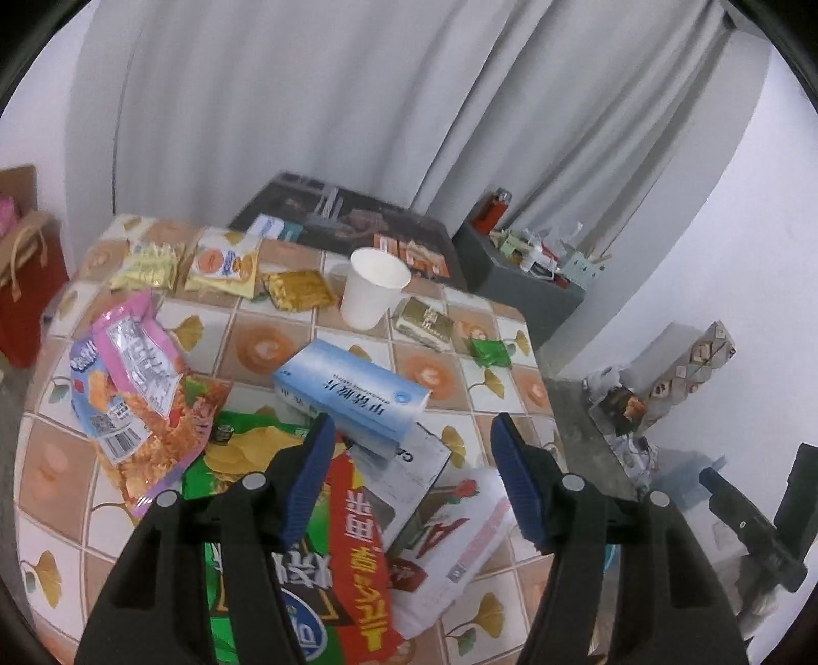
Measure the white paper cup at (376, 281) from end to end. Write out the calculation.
Actual span: about 9.8 cm
Opposite edges: (367, 330), (383, 252)
Span in pixels = sqrt((383 - 367)^2 + (330 - 252)^2) = 80 px
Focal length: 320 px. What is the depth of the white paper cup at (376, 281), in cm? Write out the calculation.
Depth = focal length * actual span / span in pixels = 320 * 9.8 / 80 = 39.2 cm
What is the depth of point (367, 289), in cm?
33.7
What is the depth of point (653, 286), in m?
1.051
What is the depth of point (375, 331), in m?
0.400
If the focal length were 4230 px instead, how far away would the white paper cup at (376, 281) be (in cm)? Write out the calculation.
Depth = focal length * actual span / span in pixels = 4230 * 9.8 / 80 = 518.2 cm
